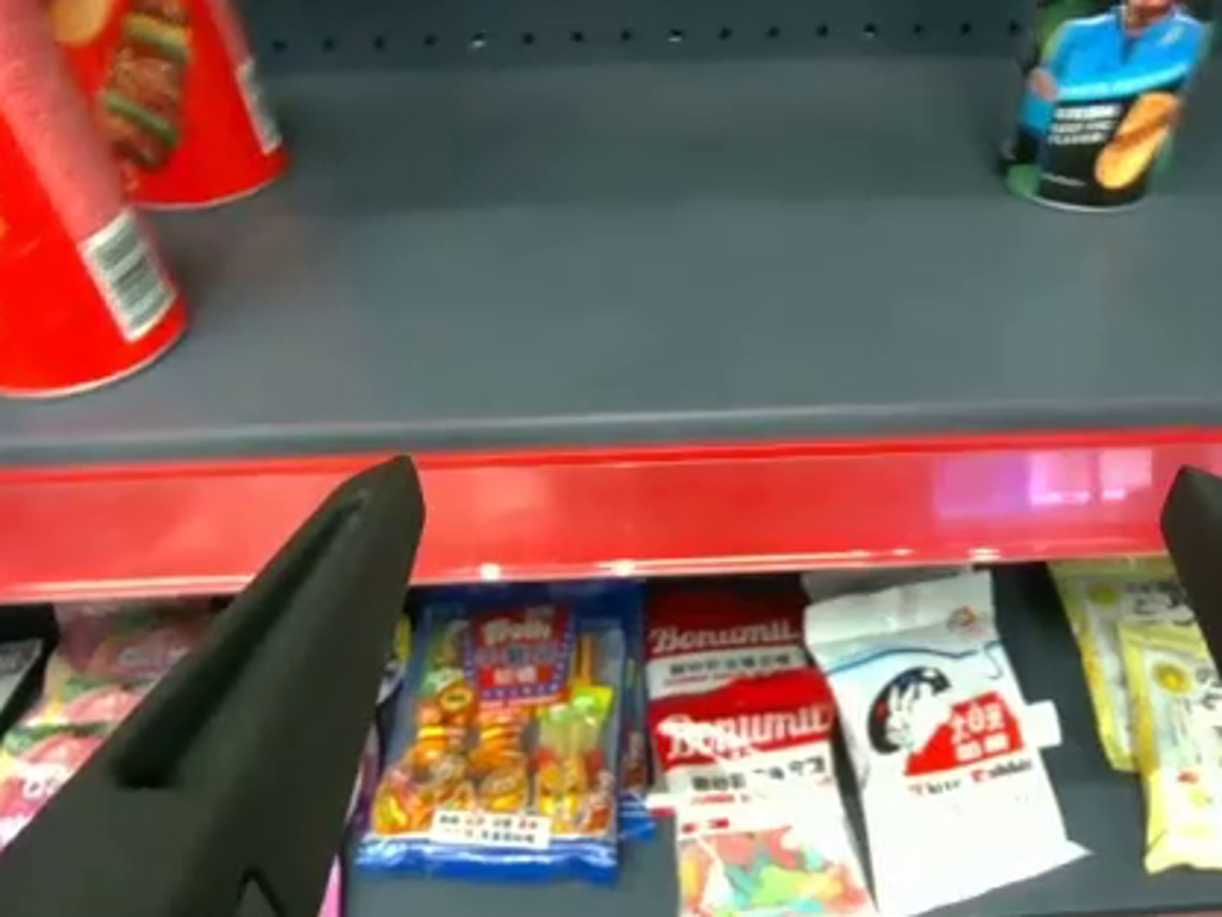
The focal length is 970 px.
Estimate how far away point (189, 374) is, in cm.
31.0
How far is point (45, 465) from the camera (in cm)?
28.6
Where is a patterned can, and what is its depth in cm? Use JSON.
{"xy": [1117, 54], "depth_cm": 34.1}
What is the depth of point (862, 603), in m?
0.673
